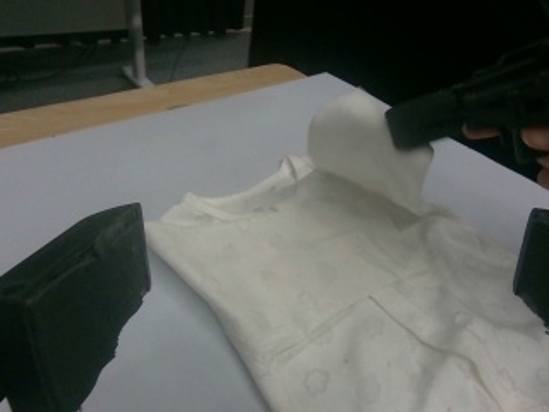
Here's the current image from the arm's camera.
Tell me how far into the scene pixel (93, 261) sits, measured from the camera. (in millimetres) 69
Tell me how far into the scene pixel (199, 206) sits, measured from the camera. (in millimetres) 308
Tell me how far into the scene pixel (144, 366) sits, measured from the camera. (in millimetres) 208
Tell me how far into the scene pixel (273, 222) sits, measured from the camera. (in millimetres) 306
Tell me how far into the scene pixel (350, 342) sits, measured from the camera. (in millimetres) 234
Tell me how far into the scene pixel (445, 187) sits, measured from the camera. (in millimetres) 388
